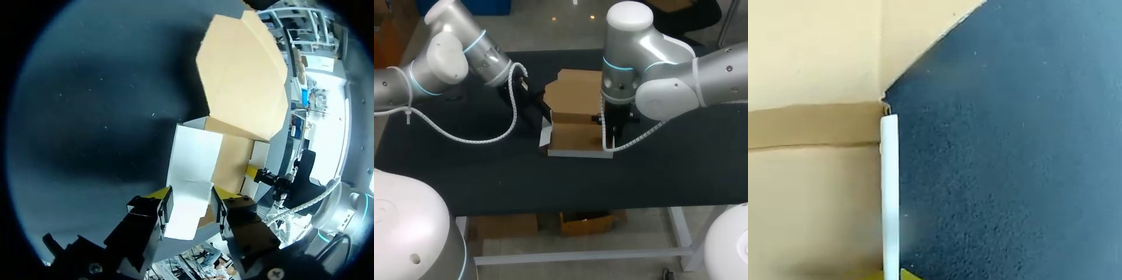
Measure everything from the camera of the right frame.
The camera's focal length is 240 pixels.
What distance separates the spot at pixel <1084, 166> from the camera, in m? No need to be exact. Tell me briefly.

The estimated depth of the spot at pixel <1084, 166> from the camera is 0.13 m.

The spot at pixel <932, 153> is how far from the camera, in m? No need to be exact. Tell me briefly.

The spot at pixel <932, 153> has a depth from the camera of 0.11 m.

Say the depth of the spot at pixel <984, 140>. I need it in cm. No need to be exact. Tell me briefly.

The spot at pixel <984, 140> is at a depth of 12 cm.

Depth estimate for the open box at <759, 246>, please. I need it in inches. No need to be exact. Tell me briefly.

The camera sees the open box at <759, 246> at a depth of 3 in.

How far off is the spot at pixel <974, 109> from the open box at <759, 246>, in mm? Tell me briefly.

The open box at <759, 246> and the spot at pixel <974, 109> are 132 mm apart.

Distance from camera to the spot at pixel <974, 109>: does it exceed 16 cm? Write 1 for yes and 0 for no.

0

